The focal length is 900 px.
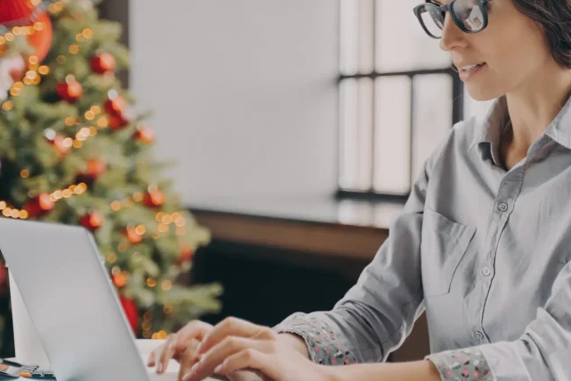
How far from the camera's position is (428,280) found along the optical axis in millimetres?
1379

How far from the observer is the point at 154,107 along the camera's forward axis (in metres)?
3.60

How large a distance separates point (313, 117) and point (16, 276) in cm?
312

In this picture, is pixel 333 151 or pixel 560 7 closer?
pixel 560 7

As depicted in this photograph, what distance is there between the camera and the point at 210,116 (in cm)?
380

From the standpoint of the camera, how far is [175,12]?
3.67 meters

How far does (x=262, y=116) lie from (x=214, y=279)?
776mm

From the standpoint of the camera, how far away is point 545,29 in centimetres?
127

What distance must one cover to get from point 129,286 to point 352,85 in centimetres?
170

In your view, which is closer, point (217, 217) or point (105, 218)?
point (105, 218)

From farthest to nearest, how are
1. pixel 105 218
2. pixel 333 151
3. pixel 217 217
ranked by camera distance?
pixel 333 151 > pixel 217 217 > pixel 105 218

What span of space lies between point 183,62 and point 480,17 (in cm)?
257

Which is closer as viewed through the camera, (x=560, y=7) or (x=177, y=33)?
(x=560, y=7)

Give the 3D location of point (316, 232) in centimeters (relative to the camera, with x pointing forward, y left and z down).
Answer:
(316, -11, 15)

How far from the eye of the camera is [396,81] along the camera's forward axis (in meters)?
3.87

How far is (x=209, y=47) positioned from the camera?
3.79 m

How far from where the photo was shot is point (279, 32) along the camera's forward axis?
4.00 meters

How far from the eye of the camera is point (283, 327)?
1293 millimetres

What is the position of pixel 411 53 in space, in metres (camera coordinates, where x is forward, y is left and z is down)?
(3.84, -0.54, -0.59)

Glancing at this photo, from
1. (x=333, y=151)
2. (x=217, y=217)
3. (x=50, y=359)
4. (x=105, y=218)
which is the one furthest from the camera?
(x=333, y=151)

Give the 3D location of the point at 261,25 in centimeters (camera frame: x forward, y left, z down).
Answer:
(395, 10, -72)

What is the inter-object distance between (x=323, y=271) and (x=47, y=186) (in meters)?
1.03

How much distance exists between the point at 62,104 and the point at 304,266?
1.05 meters
